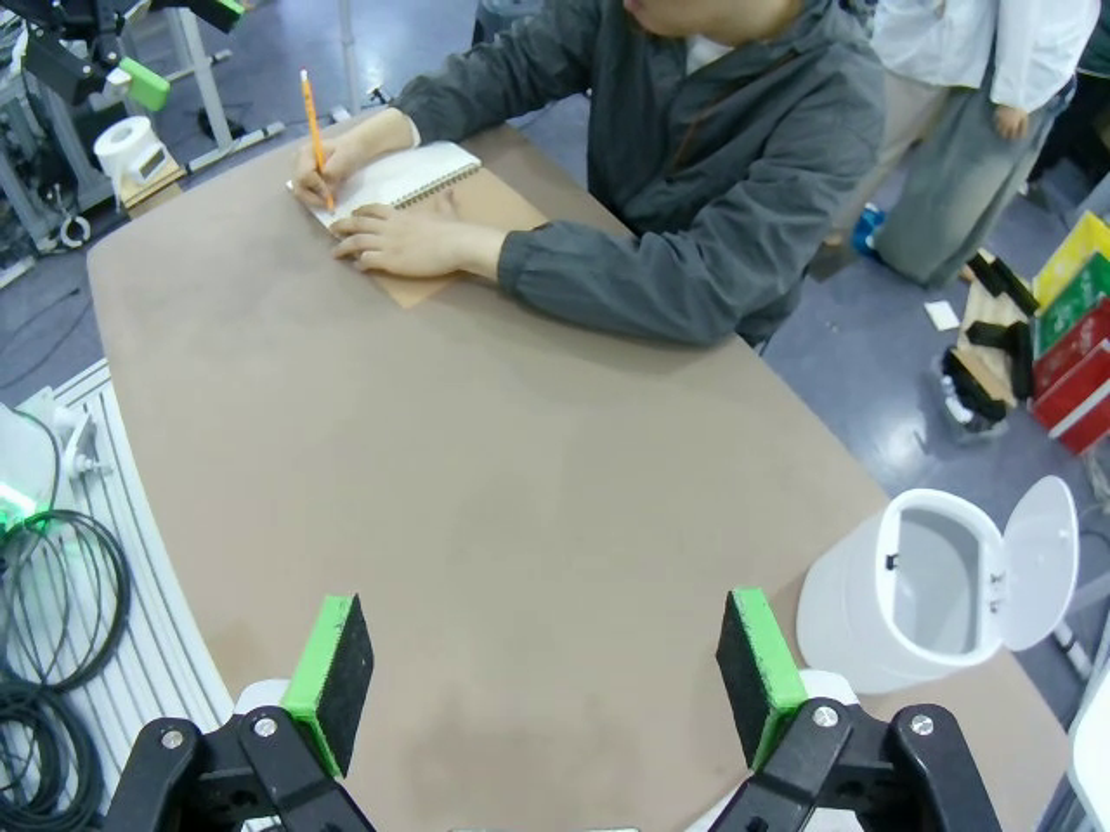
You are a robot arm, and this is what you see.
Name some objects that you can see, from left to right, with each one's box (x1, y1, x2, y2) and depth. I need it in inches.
1. spiral notebook: [312, 142, 482, 225], 28.5 in
2. white trash bin: [798, 477, 1079, 693], 18.8 in
3. red box: [1032, 338, 1110, 454], 63.8 in
4. red box: [1034, 298, 1110, 397], 59.0 in
5. yellow box: [1034, 211, 1110, 309], 76.5 in
6. green box: [1035, 253, 1110, 357], 63.2 in

